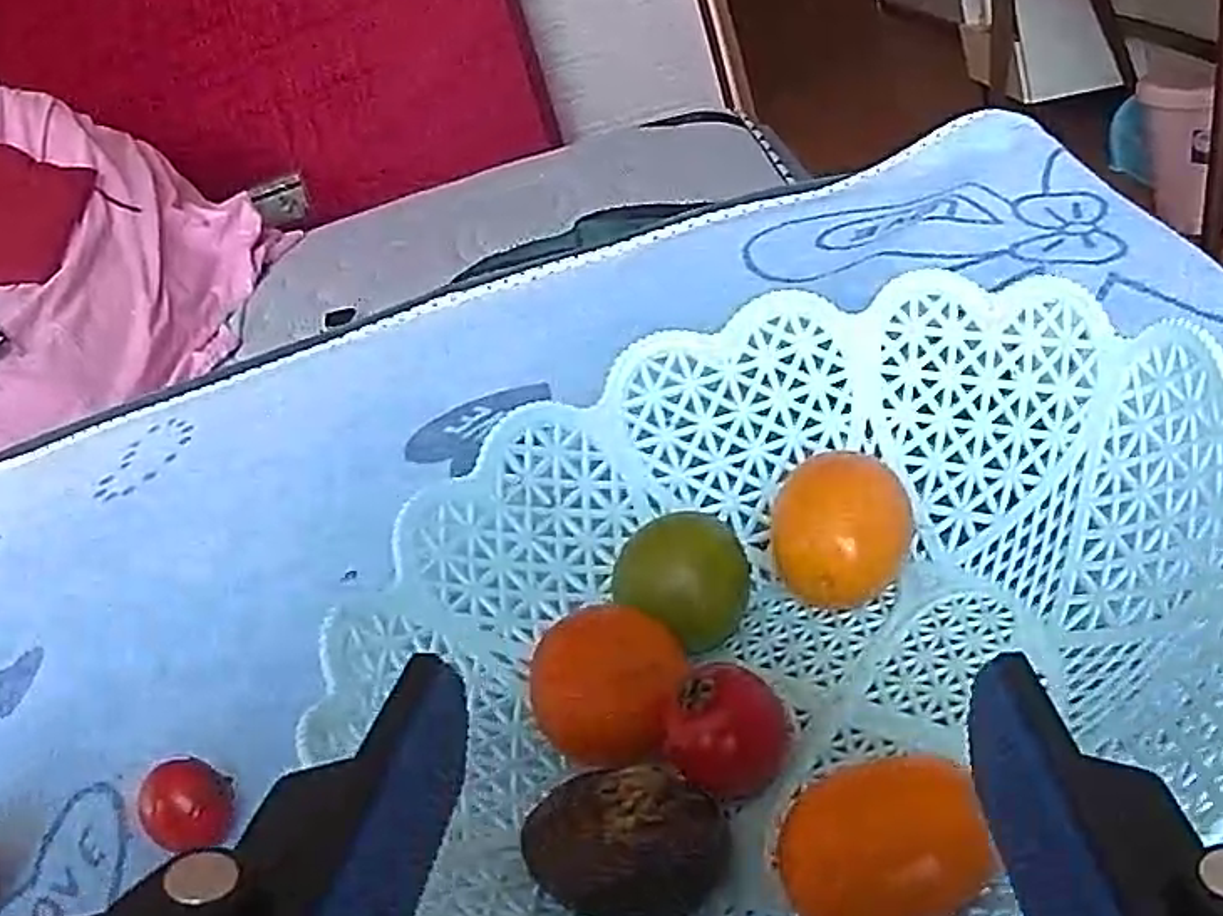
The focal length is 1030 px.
1. Suppose the basket at pixel 1106,493 gets nudged to the left in the picture; would it end up more centred?
yes
2. Pushing the basket at pixel 1106,493 leftward: does that bring it nearer the image centre?
yes
3. Suppose the wrist-camera picture is spun 180 degrees. Of the orange at pixel 846,523 or the red tomato at pixel 724,720, which ends up closer to the image's bottom?
the orange
